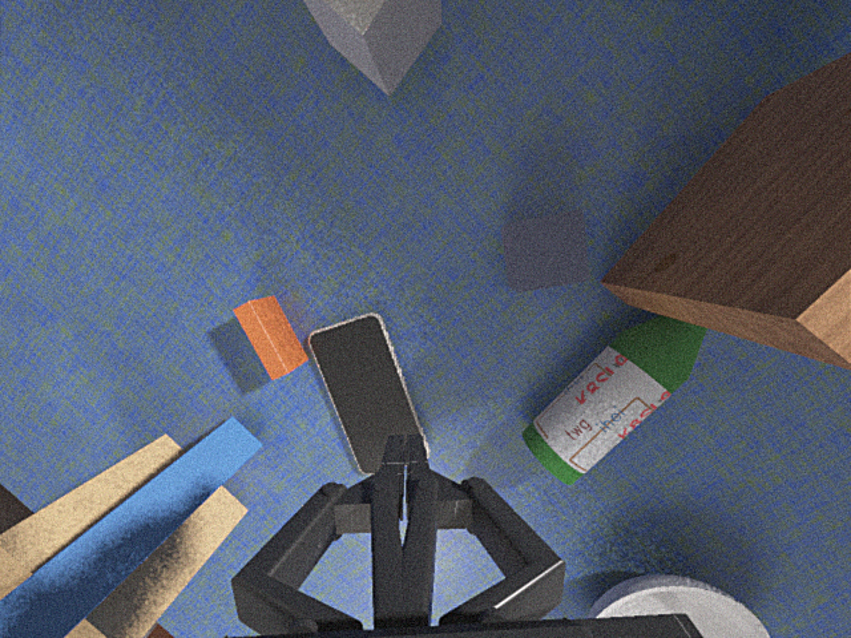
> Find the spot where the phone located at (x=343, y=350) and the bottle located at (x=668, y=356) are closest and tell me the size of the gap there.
90mm.
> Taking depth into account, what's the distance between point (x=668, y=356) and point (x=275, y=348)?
302mm.
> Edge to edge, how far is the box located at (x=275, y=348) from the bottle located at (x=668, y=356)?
207mm.
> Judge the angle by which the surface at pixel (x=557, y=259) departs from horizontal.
0 degrees.
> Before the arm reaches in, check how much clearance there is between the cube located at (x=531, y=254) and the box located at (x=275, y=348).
200mm.
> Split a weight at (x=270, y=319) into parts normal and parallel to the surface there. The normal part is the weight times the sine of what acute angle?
0 degrees.
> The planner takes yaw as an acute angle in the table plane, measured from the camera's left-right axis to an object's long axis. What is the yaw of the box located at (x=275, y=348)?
65 degrees.
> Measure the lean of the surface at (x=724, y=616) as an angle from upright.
50 degrees.
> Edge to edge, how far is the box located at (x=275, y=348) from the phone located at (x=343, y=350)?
9mm.
